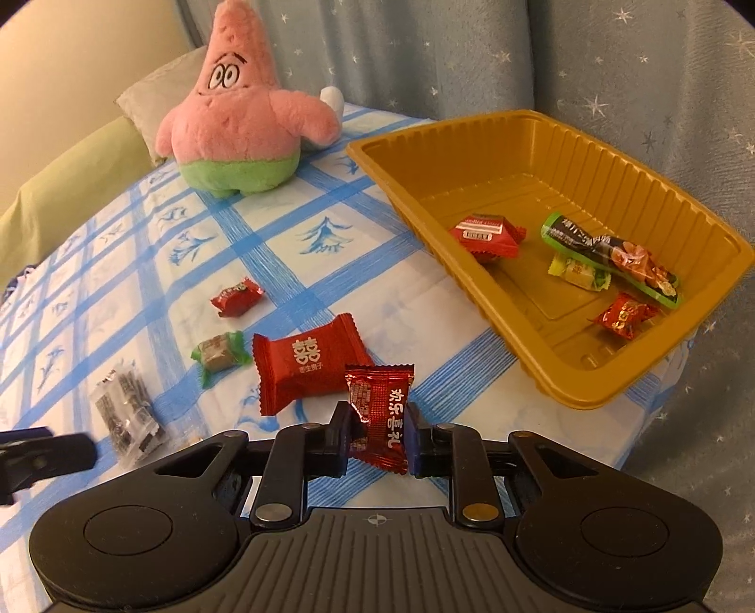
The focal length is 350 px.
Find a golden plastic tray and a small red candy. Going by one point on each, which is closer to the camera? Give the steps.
Golden plastic tray: pixel (523, 167), depth ≈ 31.9 cm
Small red candy: pixel (302, 365), depth ≈ 18.4 cm
Compare the depths: 18.4 < 31.9
Answer: small red candy
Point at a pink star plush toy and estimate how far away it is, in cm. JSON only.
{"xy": [237, 130], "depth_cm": 30.0}
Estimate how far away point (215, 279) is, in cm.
29.1
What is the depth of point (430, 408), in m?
0.18
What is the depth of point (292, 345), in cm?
18.8
